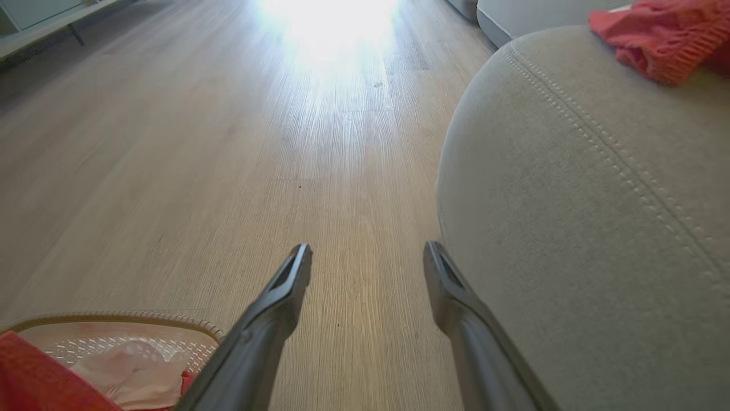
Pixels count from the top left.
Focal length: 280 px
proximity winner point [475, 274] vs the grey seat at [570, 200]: grey seat at [570, 200]
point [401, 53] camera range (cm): 114
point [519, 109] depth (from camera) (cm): 24
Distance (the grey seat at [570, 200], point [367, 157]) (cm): 55
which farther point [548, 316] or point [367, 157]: point [367, 157]
